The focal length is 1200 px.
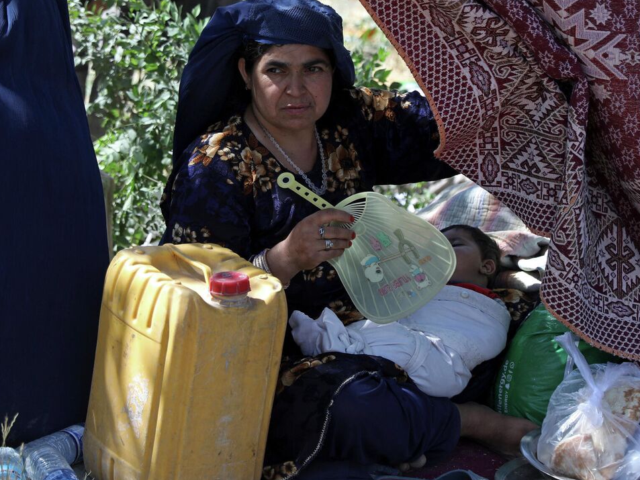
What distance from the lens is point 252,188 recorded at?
3.35 meters

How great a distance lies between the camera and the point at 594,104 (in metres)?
3.17

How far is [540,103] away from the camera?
10.5 feet

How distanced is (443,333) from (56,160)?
1.19 m

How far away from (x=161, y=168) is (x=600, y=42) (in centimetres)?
205

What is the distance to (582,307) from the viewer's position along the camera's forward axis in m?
3.18

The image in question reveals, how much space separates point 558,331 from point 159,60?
1.97 m

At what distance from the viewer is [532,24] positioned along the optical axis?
3.04 metres

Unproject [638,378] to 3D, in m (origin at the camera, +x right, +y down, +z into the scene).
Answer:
(0.86, 0.37, 3.24)

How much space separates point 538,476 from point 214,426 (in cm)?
97

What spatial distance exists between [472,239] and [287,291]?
2.46ft

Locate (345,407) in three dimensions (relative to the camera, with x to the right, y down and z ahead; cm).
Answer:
(7, 44, 315)

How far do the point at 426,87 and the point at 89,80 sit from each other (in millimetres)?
4176

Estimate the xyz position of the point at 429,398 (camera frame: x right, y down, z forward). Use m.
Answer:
(0.30, 0.44, 3.33)

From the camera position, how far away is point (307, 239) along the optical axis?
3.12m

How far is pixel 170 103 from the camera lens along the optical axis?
4532mm

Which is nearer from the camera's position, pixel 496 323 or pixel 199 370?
pixel 199 370

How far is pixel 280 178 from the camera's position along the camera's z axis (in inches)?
132

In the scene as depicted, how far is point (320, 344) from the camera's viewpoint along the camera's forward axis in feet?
10.9
